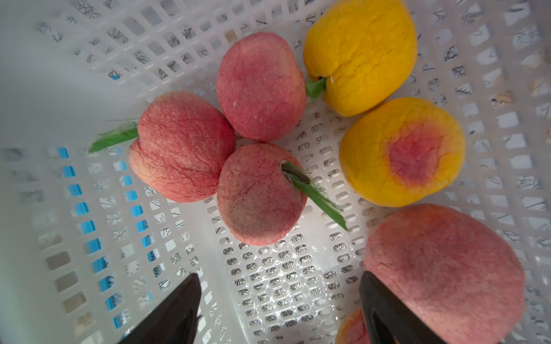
How far left/right must the TCP travel to sit in line with the green leaf at (125,133)? Left: 0.097 metres.
What distance lies between the white basket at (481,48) and the tips of the gripper? 0.151 metres.
From where this photo was taken, how far away is the green leaf at (125,133)? 0.121 metres.
For the gripper to line up with the green leaf at (125,133), what vertical move in the gripper's own frame is needed? Up: 0.055 metres.
